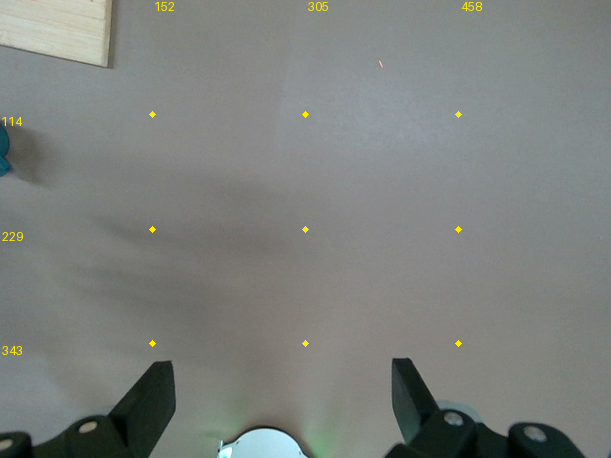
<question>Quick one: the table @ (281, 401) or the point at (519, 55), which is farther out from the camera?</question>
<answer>The table @ (281, 401).</answer>
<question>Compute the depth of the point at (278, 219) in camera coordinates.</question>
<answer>62.6 cm.</answer>
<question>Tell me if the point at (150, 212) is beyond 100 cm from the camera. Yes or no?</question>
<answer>No.</answer>
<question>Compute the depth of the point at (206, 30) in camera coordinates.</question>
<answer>55.6 cm.</answer>
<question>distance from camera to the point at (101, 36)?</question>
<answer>54.4 cm.</answer>
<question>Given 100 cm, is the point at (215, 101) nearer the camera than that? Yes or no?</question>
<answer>Yes.</answer>
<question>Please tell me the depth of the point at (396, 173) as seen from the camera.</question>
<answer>60.7 cm.</answer>
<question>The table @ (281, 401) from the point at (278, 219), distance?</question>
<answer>35.8 cm.</answer>
